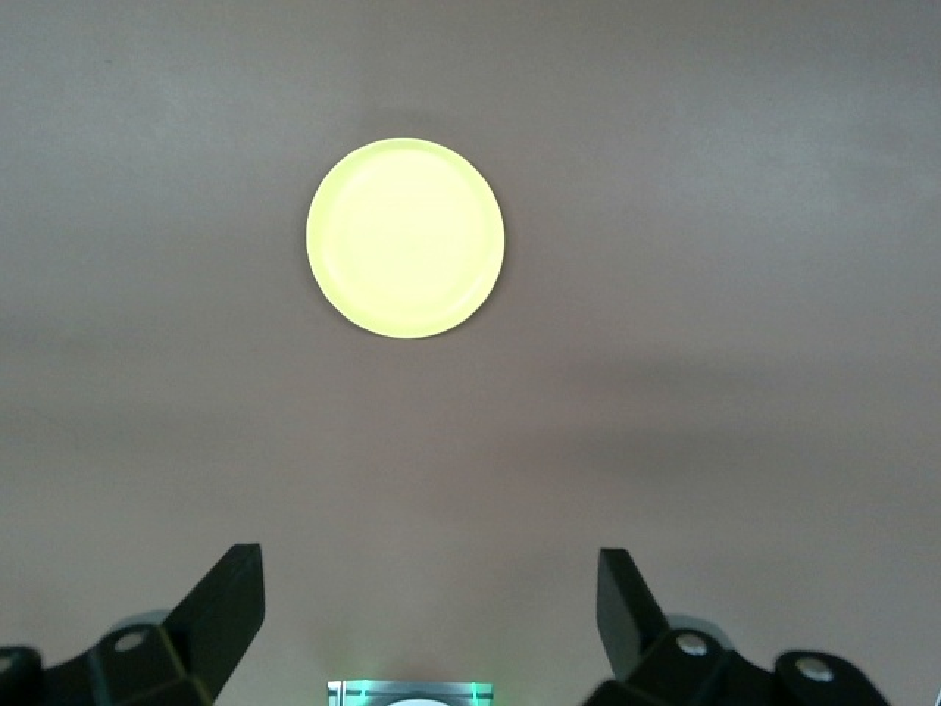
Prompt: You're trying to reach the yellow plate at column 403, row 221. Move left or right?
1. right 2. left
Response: 2

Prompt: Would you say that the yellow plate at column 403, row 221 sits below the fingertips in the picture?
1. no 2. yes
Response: 1

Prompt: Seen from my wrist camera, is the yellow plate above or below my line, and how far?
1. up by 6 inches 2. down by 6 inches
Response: 1

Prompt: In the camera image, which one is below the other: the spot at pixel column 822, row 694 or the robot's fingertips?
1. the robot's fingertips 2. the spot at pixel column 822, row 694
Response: 2

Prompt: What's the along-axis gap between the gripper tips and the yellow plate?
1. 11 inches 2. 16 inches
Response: 2

